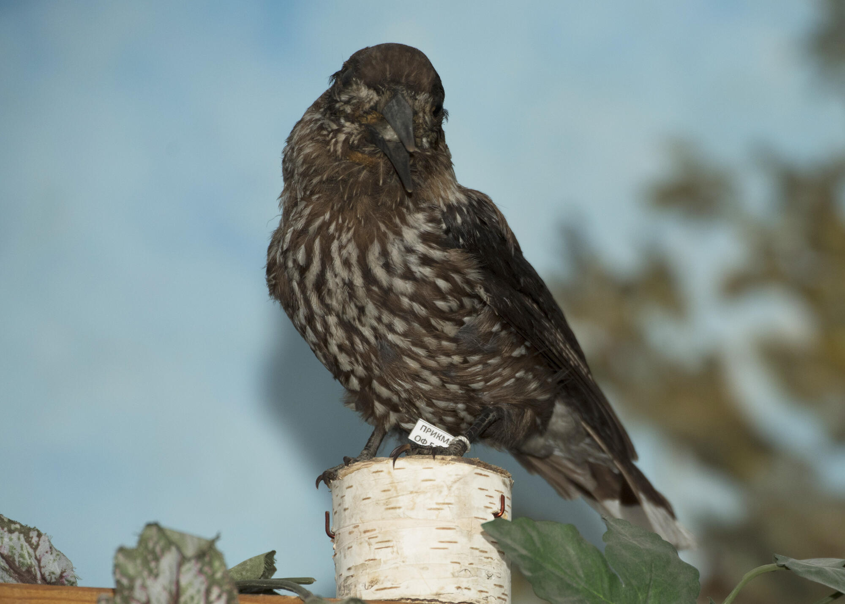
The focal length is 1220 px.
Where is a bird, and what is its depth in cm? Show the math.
Position in the image: (435, 293)
Opposite edges: (306, 111), (678, 547)
Span in the image = √((678 - 306)² + (547 - 111)²) = 573 px
Physical span ≈ 26.0 cm
Depth = focal length · physical span / span in the image = 1220 · 26.0 / 573 = 55.4 cm
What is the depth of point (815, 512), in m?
0.788
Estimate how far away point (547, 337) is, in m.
0.591
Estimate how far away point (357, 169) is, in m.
0.545
